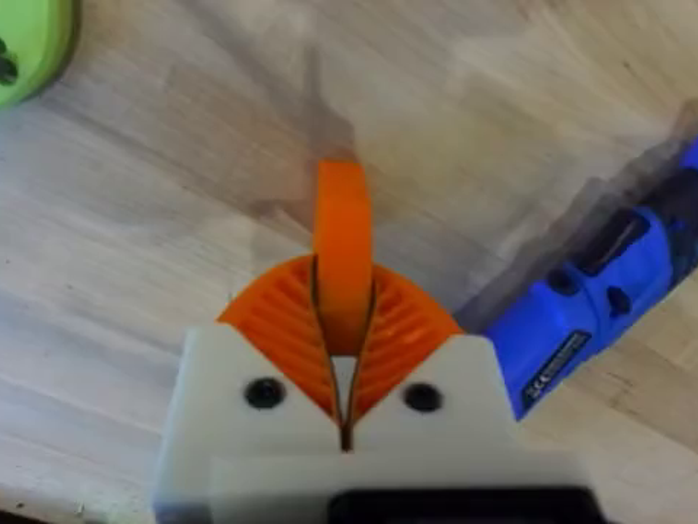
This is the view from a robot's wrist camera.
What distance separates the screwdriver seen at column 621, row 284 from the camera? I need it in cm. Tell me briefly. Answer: Looks like 25.1 cm.
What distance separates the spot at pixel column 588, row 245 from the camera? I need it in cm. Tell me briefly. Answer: Looks like 26.1 cm.
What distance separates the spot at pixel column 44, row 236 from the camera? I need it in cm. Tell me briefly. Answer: Looks like 23.7 cm.
